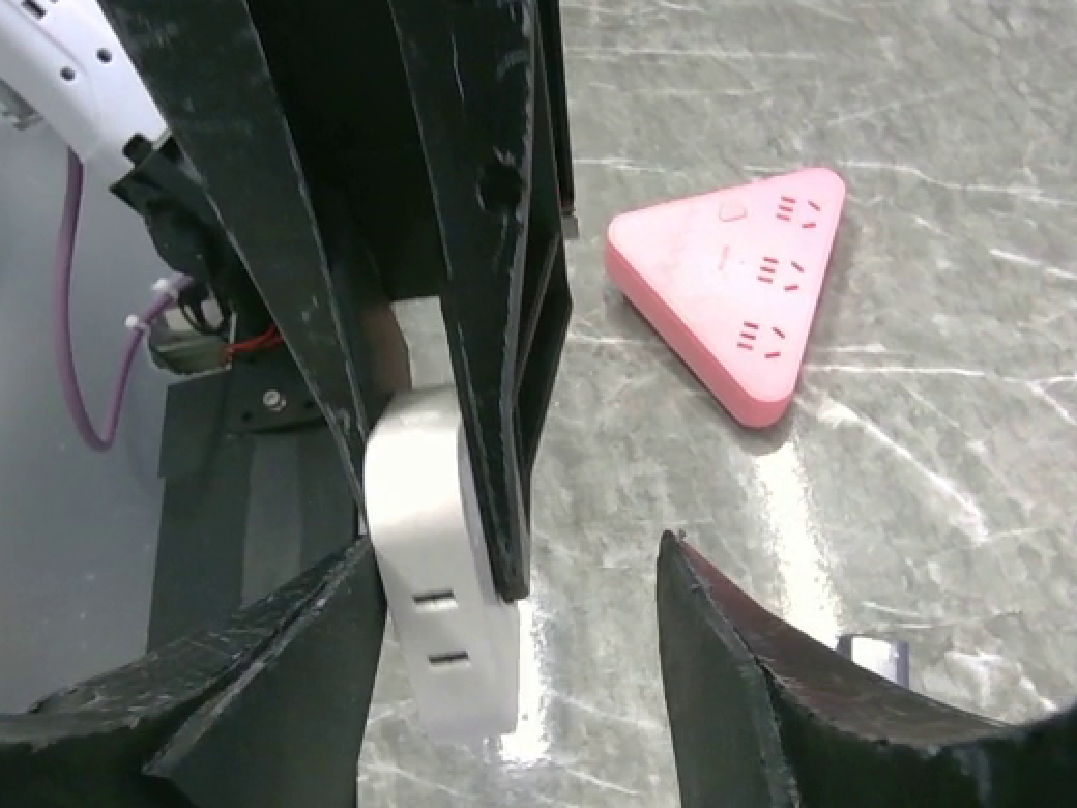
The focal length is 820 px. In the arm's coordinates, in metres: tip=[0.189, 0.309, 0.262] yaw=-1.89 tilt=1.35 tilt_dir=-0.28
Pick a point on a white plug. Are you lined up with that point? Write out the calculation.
White plug: pixel (456, 630)
Going straight down, the gripper lands at: (653, 743)
Gap right in the image ≈ -0.015 m
Gap up in the image ≈ -0.010 m, ignoring height (the point only appears above the landing spot because of the viewpoint)
Image right, in the arm's axes = (cos(yaw), sin(yaw)) = (cos(-1.89), sin(-1.89)) = (-0.314, -0.949)
Image up, in the arm's axes = (-sin(yaw), cos(yaw)) = (0.949, -0.314)
Move = gap right * image right + gap up * image up = -0.015 * (-0.314, -0.949) + (-0.010) * (0.949, -0.314) = (-0.005, 0.017) m
Target = tip + move = (0.189, 0.309) + (-0.005, 0.017) = (0.184, 0.326) m
Length of the move = sqrt((-0.005)^2 + 0.017^2) = 0.018 m
Lined up (within 0.02 m)? 0.018 < 0.02, so yes
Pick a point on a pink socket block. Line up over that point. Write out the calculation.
Pink socket block: pixel (723, 268)
Going straight down, the gripper lands at: (653, 743)
Gap right in the image ≈ 0.054 m
Gap up in the image ≈ 0.229 m
Image right, in the arm's axes = (cos(yaw), sin(yaw)) = (cos(-1.89), sin(-1.89)) = (-0.314, -0.949)
Image up, in the arm's axes = (-sin(yaw), cos(yaw)) = (0.949, -0.314)
Move = gap right * image right + gap up * image up = 0.054 * (-0.314, -0.949) + 0.229 * (0.949, -0.314) = (0.200, -0.123) m
Target = tip + move = (0.189, 0.309) + (0.200, -0.123) = (0.389, 0.186) m
Length of the move = sqrt(0.200^2 + (-0.123)^2) = 0.235 m
Lined up before the move (within 0.02 m)? 0.235 >= 0.02, so no
